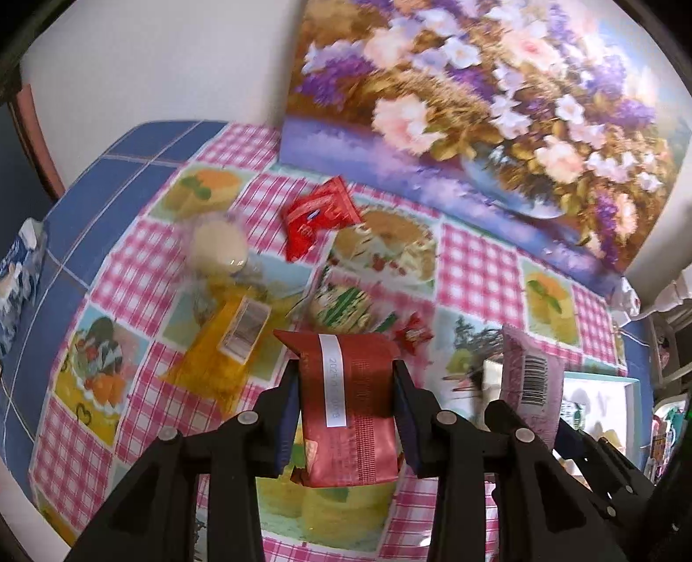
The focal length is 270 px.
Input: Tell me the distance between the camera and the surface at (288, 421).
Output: 8.0 centimetres.
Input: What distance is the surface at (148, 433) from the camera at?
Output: 15.4 centimetres.
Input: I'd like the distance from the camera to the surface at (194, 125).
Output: 39.7 centimetres.
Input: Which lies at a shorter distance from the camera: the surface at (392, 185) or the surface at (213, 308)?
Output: The surface at (213, 308).
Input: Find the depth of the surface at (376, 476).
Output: 9.1 centimetres.
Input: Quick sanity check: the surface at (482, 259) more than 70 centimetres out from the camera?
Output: No.
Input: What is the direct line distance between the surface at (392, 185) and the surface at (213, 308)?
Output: 25.3 centimetres.
